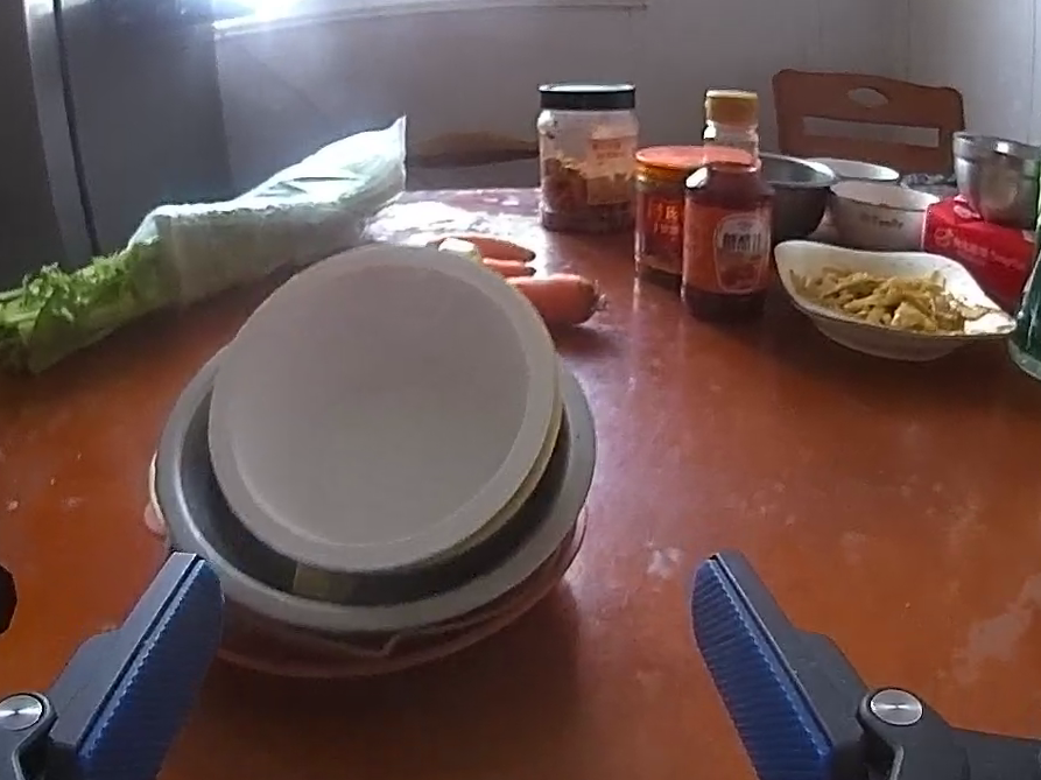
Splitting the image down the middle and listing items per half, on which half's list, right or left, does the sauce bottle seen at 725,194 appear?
right

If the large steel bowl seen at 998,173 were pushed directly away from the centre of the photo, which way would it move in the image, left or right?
right

